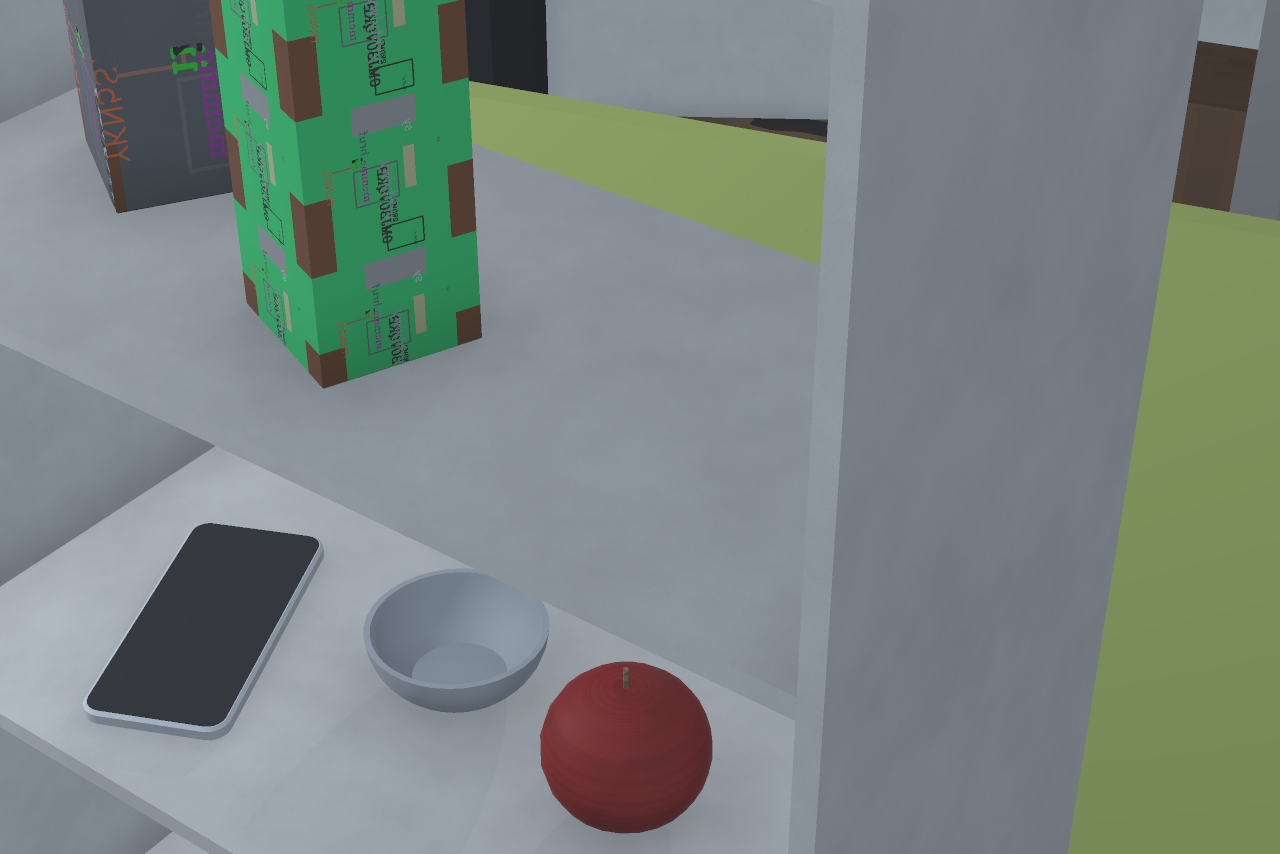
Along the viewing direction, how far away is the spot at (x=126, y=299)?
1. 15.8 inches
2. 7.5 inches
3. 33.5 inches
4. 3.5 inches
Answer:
3
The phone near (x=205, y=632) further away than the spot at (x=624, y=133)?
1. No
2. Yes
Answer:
1
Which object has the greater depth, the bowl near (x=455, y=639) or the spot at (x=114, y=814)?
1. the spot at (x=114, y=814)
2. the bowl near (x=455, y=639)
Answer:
1
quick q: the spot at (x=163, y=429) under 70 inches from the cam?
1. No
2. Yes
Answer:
2
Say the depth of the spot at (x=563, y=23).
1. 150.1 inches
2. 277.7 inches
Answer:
1
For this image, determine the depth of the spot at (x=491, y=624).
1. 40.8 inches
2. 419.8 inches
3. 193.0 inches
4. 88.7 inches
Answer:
1
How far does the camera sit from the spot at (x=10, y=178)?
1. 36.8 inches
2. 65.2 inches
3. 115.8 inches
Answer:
1
